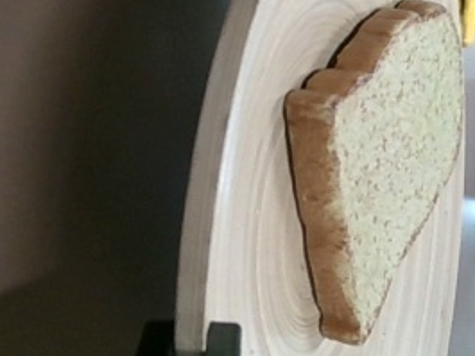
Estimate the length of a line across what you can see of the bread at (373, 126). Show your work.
True span ≈ 13.1 cm
Edges: (373, 13), (373, 322)
Span in pixels = 322 − 13 = 309 px
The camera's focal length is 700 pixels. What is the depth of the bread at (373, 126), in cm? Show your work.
Distance = focal length × true span / span in pixels = 700 × 13.1 / 309 = 29.7 cm
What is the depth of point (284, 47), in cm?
23.2
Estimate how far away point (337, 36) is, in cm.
27.7
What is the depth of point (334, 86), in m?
0.25
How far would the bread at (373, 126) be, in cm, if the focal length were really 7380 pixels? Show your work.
Distance = focal length × true span / span in pixels = 7380 × 13.1 / 309 = 312.9 cm
